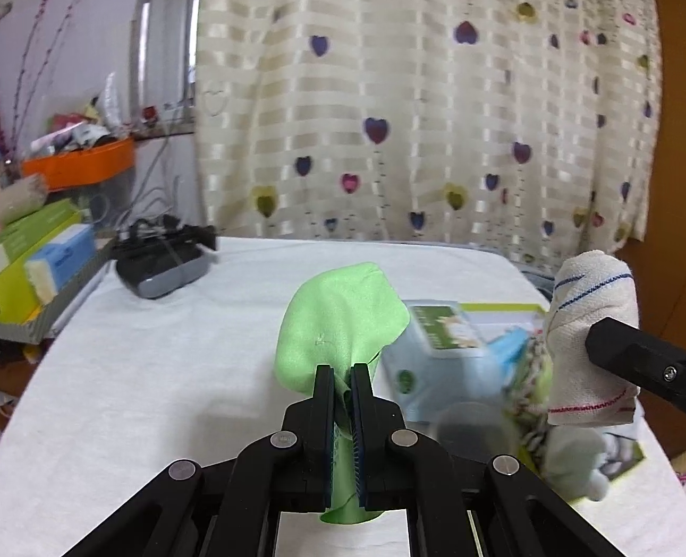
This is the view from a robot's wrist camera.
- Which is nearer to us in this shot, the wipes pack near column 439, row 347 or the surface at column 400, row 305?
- The surface at column 400, row 305.
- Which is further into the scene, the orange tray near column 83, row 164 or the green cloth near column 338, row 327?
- The orange tray.
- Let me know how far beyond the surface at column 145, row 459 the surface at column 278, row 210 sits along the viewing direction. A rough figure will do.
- Roughly 48 cm.
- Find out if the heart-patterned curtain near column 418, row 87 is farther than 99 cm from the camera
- Nope.
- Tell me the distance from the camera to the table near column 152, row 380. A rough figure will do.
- Roughly 29 cm.
